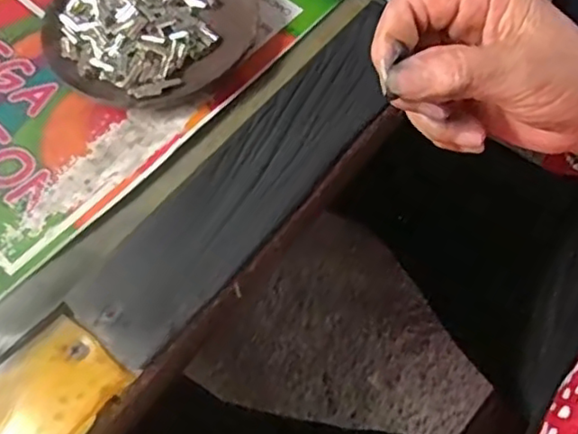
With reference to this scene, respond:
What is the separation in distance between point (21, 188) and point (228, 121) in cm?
10.7

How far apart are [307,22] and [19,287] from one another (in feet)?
0.67

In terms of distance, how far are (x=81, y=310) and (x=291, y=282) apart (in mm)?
720

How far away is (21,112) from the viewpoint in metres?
0.35

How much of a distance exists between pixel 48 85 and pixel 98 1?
0.05 meters

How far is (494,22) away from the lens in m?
0.25

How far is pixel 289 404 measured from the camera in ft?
3.02

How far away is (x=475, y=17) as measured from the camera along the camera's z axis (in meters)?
0.26

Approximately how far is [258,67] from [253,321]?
67.3cm

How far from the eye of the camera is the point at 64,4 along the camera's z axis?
1.169 ft

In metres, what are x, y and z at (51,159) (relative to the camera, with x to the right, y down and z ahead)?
(-0.120, -0.030, 0.337)

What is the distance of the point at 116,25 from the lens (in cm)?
34.0

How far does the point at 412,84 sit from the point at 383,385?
2.413 feet

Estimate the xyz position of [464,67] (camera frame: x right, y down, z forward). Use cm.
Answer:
(6.9, -5.9, 24.1)

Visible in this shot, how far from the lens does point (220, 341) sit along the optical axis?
956mm

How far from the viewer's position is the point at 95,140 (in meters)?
0.34

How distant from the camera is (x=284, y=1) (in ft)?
1.22

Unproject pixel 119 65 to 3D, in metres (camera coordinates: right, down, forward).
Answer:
(-0.088, -0.080, 0.337)
